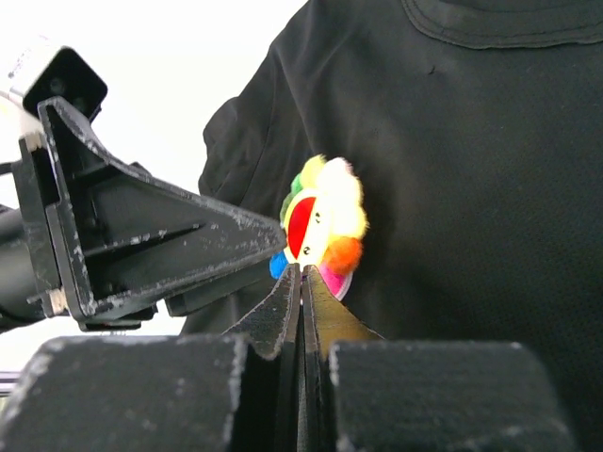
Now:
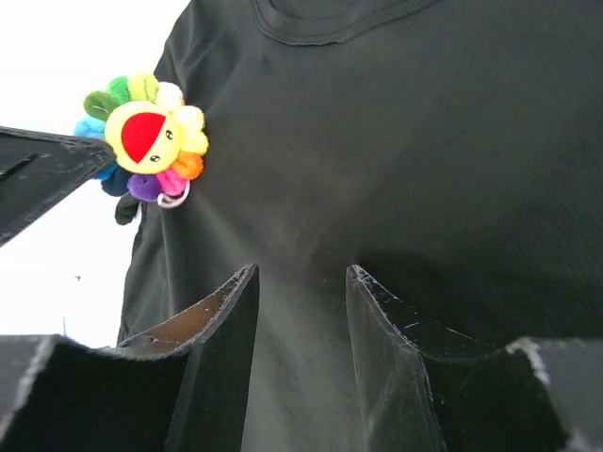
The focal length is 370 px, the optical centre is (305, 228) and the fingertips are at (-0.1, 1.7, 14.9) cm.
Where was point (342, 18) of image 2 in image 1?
[588, 6]
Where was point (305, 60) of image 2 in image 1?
[507, 70]
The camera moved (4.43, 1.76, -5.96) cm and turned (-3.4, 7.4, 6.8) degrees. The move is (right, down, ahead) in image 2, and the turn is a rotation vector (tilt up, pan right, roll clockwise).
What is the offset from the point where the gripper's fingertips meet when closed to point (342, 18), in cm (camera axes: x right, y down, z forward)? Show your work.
Match in image 1: (588, 6)
Lens distortion: small
Without the rotation = (588, 6) rotated by (3.4, -7.4, -6.8) degrees = (501, -34)
Disparity in x = 501 - 342 = 159 px
Pixels from centre = 501 - 305 = 196 px
Depth = (focal length × move right - pixels from centre × move ahead) / disparity = (370 × 4.43 - 196 × (-5.96)) / 159 = (1639.1 - (-1168.16)) / 159 = 2807.26 / 159 = 17.7 cm
Right of the camera ≈ 1.8 cm
Down from the camera ≈ -10.2 cm
Offset = (right, down, depth) - fingertips = (1.8, -10.2, 17.7) - (-0.1, 1.7, 14.9) = (1.9, -11.9, 2.8) cm
Would closing now pinch that exact spot? no
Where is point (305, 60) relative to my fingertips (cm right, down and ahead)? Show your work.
Match in image 1: (507, 70)
Lens distortion: small
Without the rotation = (507, 70) rotated by (3.4, -7.4, -6.8) degrees = (433, 34)
Disparity in x = 433 - 305 = 128 px
Pixels from centre = 433 - 305 = 128 px
Depth = (focal length × move right - pixels from centre × move ahead) / disparity = (370 × 4.43 - 128 × (-5.96)) / 128 = (1639.1 - (-762.88)) / 128 = 2401.98 / 128 = 18.8 cm
Right of the camera = (x - centre x) × depth / focal length = (305 - 305) × 18.8 / 370 = 0.0 cm
Down from the camera = (y - centre y) × depth / focal length = (60 - 228) × 18.8 / 370 = -8.5 cm
Offset = (right, down, depth) - fingertips = (0.0, -8.5, 18.8) - (-0.1, 1.7, 14.9) = (0.1, -10.2, 3.9) cm
Would closing now pinch that exact spot? no
